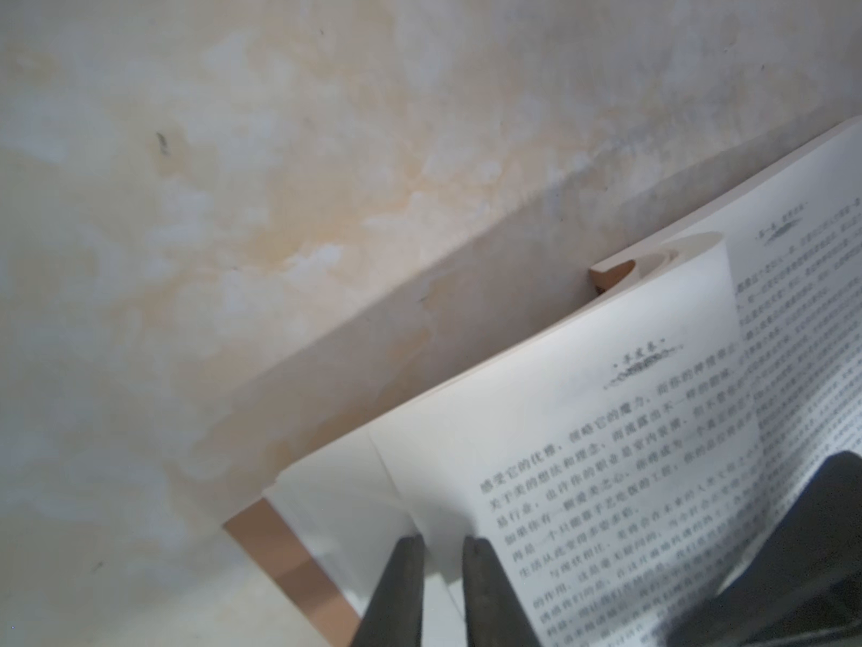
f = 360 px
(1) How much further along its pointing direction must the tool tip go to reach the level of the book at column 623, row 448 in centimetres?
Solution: 1.3
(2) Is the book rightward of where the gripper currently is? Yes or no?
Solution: Yes.
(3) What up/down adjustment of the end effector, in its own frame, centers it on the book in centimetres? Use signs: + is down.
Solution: -1.6
